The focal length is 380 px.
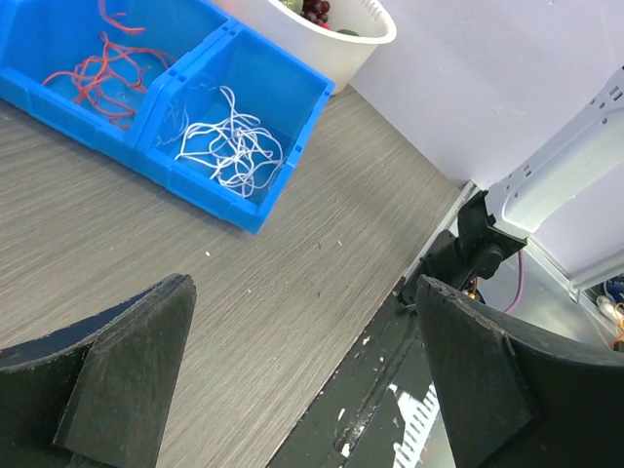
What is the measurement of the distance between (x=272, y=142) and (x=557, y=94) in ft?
1.628

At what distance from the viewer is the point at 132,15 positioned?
20.26 inches

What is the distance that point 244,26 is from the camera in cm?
49.8

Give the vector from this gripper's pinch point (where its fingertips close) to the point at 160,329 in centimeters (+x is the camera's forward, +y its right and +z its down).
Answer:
(-3.5, -4.2, 1.0)

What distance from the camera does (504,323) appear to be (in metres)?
0.093

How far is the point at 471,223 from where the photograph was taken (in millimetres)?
489

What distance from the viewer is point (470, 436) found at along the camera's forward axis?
10.0cm

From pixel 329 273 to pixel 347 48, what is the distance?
1.132 feet

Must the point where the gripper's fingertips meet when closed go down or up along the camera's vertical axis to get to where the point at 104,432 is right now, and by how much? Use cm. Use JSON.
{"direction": "down", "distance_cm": 2.5}

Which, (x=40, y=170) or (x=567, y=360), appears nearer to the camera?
(x=567, y=360)

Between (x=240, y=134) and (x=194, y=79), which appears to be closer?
(x=194, y=79)

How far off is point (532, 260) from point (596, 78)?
33.2 cm

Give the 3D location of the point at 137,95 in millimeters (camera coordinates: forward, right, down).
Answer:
(494, -228, -184)

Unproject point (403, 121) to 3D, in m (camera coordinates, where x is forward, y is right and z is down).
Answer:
(0.791, 0.187, -0.237)

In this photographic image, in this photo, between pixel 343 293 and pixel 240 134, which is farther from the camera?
pixel 240 134

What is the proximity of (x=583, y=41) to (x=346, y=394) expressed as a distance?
0.643 m

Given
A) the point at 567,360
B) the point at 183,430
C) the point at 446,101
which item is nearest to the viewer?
the point at 567,360

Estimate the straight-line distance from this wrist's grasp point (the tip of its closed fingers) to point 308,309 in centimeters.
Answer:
30.6

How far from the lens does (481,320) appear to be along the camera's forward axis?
0.096 meters

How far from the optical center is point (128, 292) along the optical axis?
36.2 cm

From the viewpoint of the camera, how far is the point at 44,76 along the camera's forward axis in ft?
1.386

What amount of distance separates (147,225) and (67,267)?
8.7 centimetres

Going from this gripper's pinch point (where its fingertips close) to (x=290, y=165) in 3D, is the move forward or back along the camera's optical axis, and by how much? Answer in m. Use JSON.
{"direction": "forward", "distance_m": 0.248}

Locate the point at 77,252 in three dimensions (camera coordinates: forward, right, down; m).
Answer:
(0.360, -0.223, 0.015)

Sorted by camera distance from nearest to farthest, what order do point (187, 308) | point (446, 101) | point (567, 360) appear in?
point (567, 360) < point (187, 308) < point (446, 101)

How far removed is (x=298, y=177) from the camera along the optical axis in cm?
56.0

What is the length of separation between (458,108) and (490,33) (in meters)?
0.137
